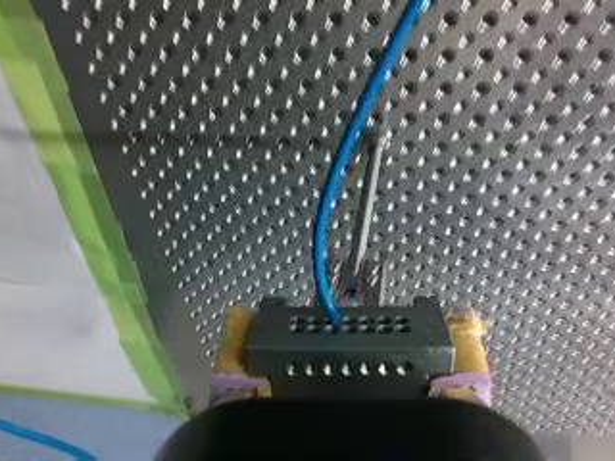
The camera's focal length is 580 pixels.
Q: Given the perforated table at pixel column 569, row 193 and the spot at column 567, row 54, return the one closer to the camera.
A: spot at column 567, row 54
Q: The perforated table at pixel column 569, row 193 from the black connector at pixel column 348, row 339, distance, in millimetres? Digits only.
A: 294
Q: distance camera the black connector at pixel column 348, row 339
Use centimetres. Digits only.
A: 11.2
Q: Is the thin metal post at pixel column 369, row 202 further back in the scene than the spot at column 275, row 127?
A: No.
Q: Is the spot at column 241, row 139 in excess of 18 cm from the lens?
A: Yes.
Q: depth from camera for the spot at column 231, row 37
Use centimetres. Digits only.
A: 33.0
